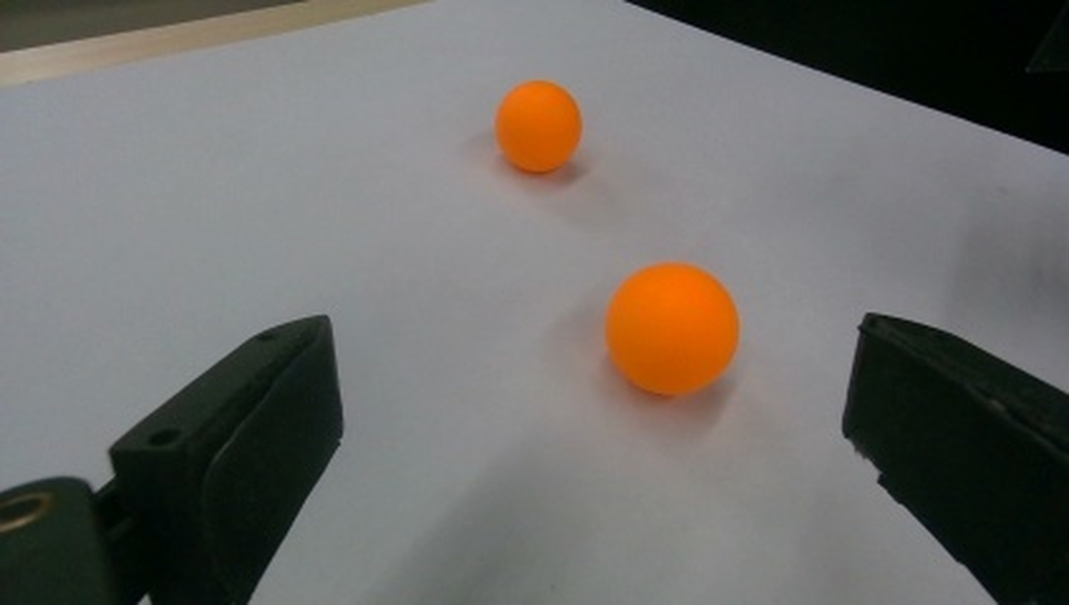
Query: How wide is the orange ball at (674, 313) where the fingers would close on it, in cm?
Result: 3.7 centimeters
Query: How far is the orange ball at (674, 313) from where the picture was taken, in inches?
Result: 6.0 inches
